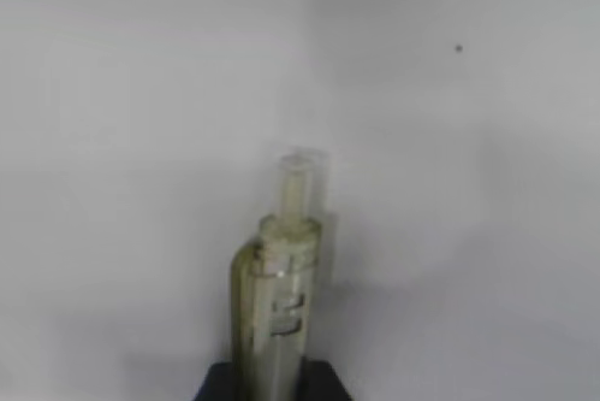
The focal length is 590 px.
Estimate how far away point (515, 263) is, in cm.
10.2
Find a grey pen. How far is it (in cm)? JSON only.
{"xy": [274, 267], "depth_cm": 9.8}
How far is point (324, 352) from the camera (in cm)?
11.4
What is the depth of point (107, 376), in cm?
12.5
